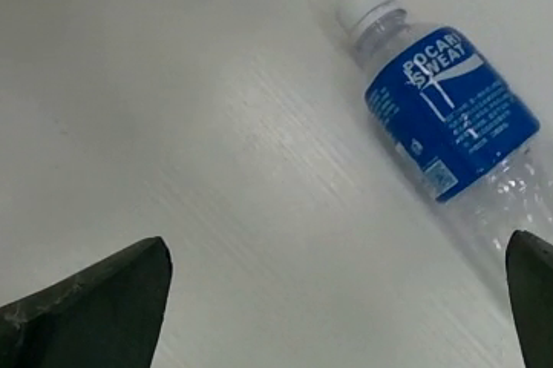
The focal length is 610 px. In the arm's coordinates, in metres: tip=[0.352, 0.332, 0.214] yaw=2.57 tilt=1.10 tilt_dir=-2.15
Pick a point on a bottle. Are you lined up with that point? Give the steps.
Bottle: pixel (475, 151)
Going straight down, the gripper lands at: (345, 278)
Gap right in the image ~ 0.059 m
Gap up in the image ~ 0.054 m
Image right, in the arm's axes = (cos(yaw), sin(yaw)) = (cos(2.57), sin(2.57)) = (-0.841, 0.541)
Image up, in the arm's axes = (-sin(yaw), cos(yaw)) = (-0.541, -0.841)
Move = gap right * image right + gap up * image up = 0.059 * (-0.841, 0.541) + 0.054 * (-0.541, -0.841) = (-0.079, -0.013) m
New position = tip + move = (0.352, 0.332) + (-0.079, -0.013) = (0.273, 0.319) m
Length of the move = sqrt((-0.079)**2 + (-0.013)**2) = 0.080 m
Lined up (within 0.02 m)? 0.080 >= 0.02, so no
